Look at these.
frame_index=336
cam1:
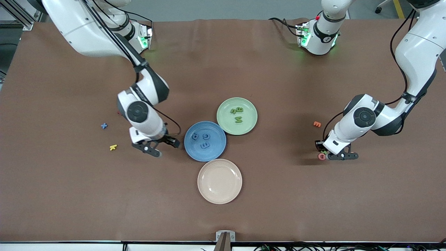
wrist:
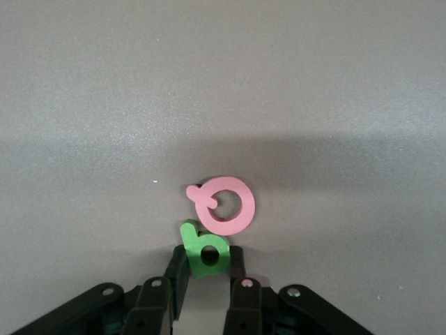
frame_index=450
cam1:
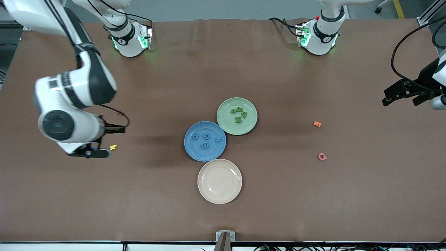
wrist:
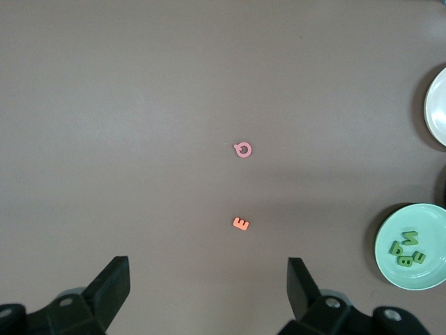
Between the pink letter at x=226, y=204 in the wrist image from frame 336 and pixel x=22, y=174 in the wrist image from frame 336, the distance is 120 mm.
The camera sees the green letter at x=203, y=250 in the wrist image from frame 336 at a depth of 156 mm.
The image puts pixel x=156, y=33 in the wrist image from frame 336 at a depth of 148 mm.
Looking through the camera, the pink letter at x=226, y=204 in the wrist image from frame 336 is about 156 mm away.
